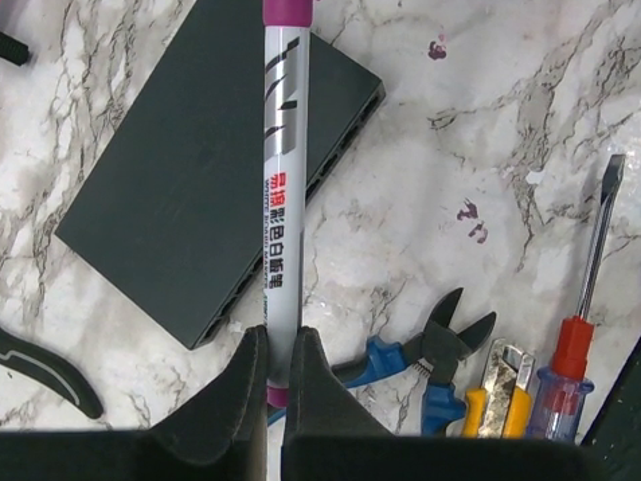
4 inches — is the spot at pixel (387,122) closer than that to the camera?
No
Guess how far the spot at pixel (139,339) is from the lens. Measure in inches. Don't use digits.
Twelve inches
How much distance separates the camera from the spot at pixel (387,286)? Measure in inches. Don't use digits.
Ten inches
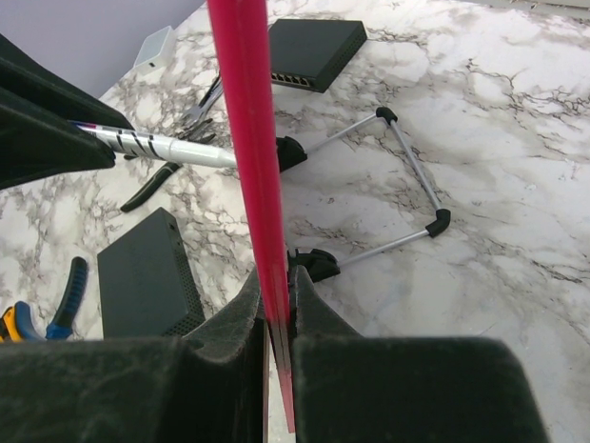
40 inches — is the spot at pixel (294,115) closer than that to the camera?
Yes
Guess how far the spot at pixel (29,8) is from the lens. Measure in inches. Don't use digits.
Twenty-seven inches
How much distance separates the camera from the spot at pixel (12,124)? Measure in inches. Don't use digits.
Six inches
